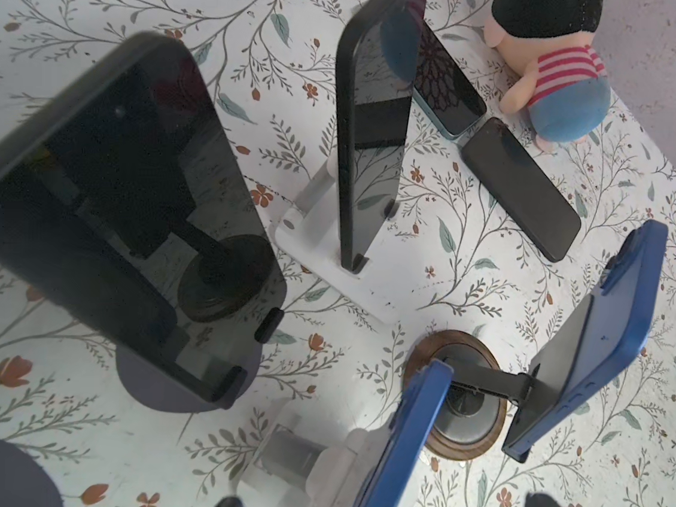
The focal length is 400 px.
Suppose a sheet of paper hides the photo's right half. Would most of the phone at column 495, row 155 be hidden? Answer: yes
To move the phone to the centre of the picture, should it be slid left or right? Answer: left
